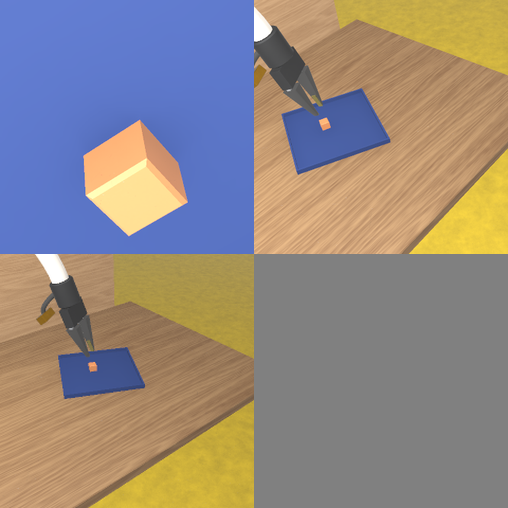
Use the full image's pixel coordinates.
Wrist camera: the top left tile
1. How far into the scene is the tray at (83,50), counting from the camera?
17.7 cm
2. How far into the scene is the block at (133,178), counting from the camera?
17.7 cm
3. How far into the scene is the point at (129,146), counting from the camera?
18.4 cm
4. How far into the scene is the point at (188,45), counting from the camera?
17.9 cm
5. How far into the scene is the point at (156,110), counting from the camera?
19.1 cm
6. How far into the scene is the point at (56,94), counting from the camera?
18.4 cm
